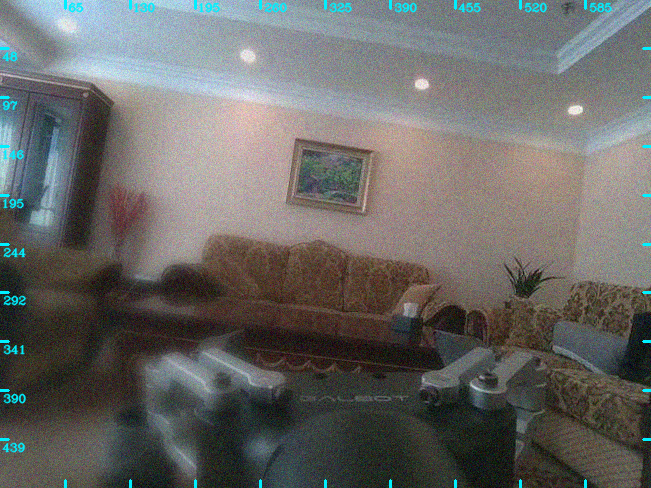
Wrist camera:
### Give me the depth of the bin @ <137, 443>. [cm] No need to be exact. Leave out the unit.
110

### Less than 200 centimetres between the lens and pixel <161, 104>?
no

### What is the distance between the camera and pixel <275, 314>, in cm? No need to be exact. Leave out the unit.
205

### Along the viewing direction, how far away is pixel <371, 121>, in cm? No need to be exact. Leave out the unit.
394

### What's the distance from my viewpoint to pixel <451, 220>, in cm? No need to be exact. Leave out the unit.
393

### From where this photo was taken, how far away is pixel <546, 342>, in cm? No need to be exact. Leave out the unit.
245

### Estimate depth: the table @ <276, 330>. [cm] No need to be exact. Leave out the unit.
167

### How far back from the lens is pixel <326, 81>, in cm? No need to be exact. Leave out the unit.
374

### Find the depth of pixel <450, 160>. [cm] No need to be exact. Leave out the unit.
397

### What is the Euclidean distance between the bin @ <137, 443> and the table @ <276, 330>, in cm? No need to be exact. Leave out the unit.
68

